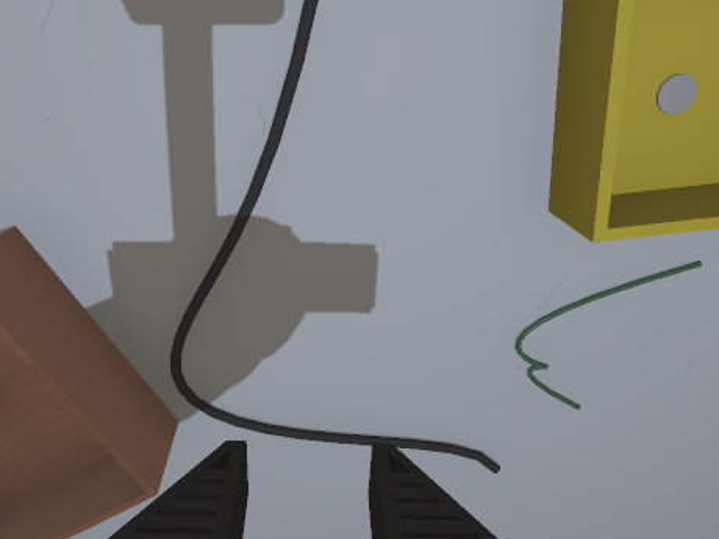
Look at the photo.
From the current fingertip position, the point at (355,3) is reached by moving 2.0 cm to the right, 10.6 cm up and 21.3 cm forward.
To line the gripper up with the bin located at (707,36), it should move 19.9 cm to the right and 9.1 cm up.
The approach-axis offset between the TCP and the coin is 21.3 cm.
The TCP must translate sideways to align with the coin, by 19.0 cm to the right.
